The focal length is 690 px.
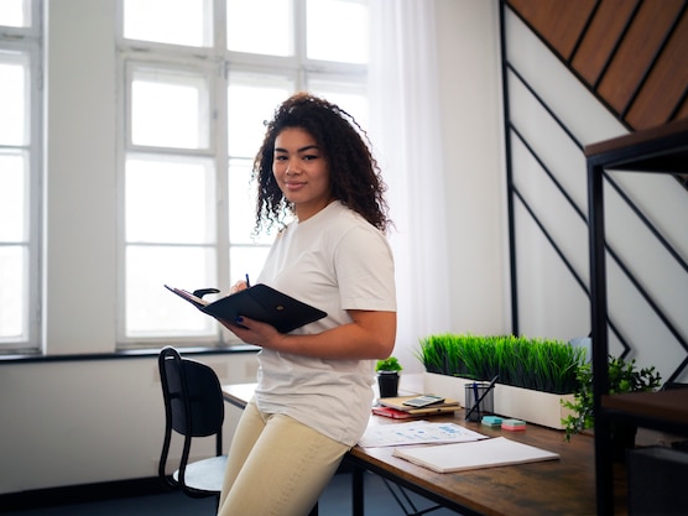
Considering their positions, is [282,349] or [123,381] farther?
[123,381]

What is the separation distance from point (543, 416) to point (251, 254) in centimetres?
274

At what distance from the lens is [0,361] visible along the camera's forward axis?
354cm

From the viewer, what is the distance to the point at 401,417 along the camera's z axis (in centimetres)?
196

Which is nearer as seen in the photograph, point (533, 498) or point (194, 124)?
point (533, 498)

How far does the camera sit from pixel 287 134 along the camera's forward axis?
1714 millimetres

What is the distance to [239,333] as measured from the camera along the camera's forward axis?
1.60 meters

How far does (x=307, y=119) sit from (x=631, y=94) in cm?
251

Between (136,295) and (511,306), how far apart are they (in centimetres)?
242

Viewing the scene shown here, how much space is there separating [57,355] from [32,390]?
21 centimetres

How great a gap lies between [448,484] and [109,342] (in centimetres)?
292

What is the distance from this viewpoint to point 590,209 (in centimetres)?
99

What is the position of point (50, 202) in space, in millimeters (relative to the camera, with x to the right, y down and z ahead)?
(-1587, -301, 3717)

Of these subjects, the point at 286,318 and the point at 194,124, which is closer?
the point at 286,318

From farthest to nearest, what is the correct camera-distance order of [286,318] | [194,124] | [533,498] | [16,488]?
[194,124] > [16,488] > [286,318] > [533,498]

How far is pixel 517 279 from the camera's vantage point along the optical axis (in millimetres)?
4605

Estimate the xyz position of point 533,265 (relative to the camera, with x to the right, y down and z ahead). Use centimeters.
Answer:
(123, 5, 445)

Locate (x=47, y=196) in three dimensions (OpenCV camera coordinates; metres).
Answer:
(-1.60, -0.33, 3.72)

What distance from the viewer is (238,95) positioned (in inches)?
170

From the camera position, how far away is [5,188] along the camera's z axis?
3.85 metres

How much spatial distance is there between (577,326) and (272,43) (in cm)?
260

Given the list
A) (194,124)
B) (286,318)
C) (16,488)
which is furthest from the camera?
(194,124)

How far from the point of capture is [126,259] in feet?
13.1
